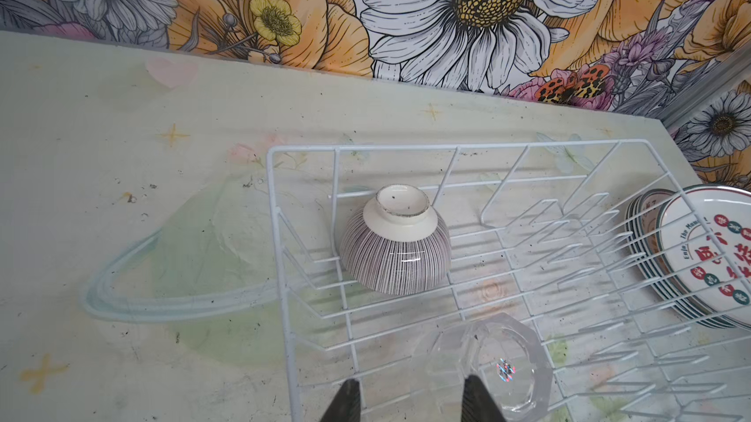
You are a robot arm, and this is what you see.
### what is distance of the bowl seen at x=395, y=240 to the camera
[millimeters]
About 255 mm from the camera.

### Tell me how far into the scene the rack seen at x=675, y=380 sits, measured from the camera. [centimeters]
Close to 36.7 cm.

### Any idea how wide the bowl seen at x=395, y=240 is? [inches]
3.6 in or so.

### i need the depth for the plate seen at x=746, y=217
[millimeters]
Around 467 mm.

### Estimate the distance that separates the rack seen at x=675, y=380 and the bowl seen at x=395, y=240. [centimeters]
Straight line: 39.4 cm.

